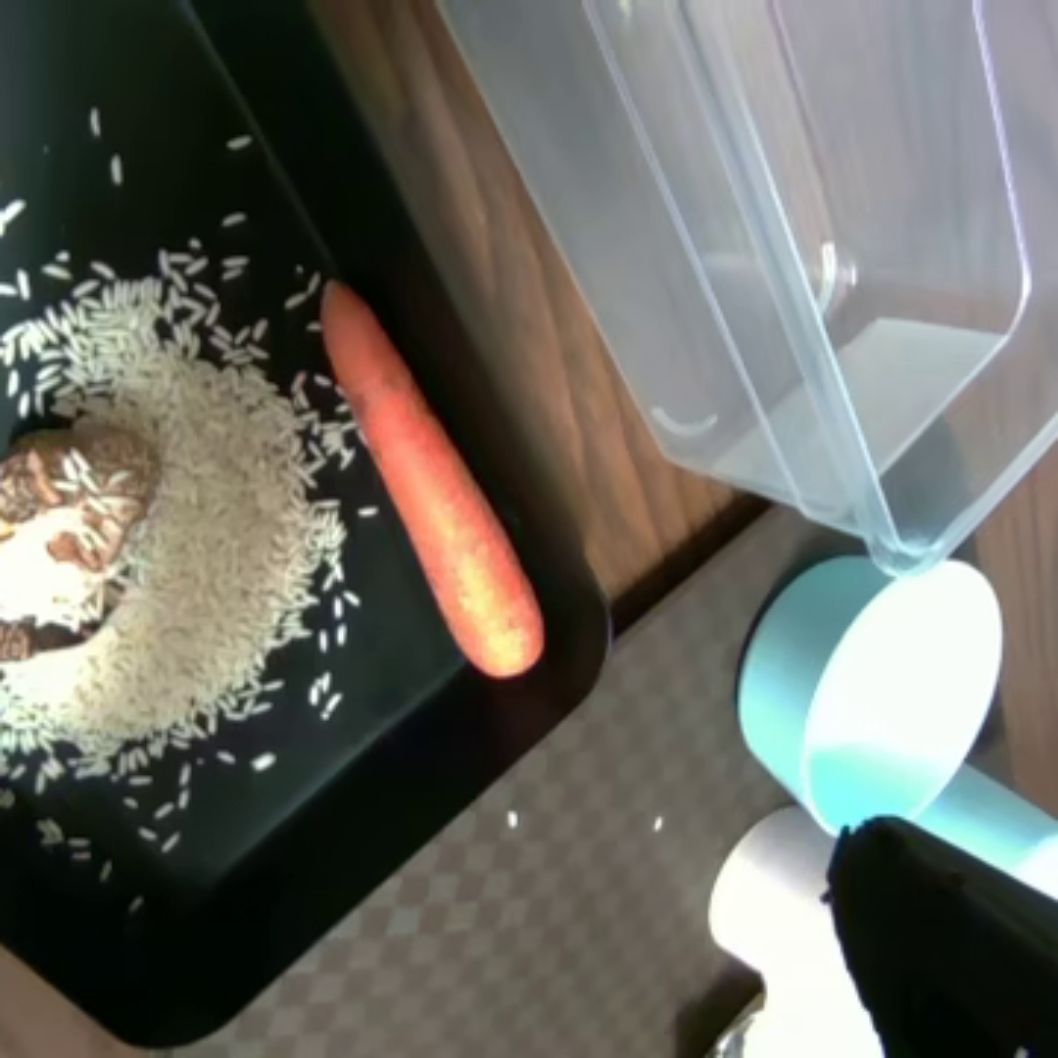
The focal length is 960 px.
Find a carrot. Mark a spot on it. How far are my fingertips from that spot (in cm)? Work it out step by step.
Where the fingertips would meet: pixel (379, 868), depth ≈ 9.5 cm
Carrot: pixel (462, 548), depth ≈ 28.7 cm
Forward = object depth − fingertip depth = 28.7 − 9.5 = 19.2 cm
Right of the fingertips ≈ 2.3 cm
Down from the fingertips ≈ -2.8 cm
Distance = √(forward² + right² + down²) = √(19.2² + 2.3² + (-2.8)²) = 19.5 cm
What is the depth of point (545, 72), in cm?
24.5
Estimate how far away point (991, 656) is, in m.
0.401
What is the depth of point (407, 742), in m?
0.321
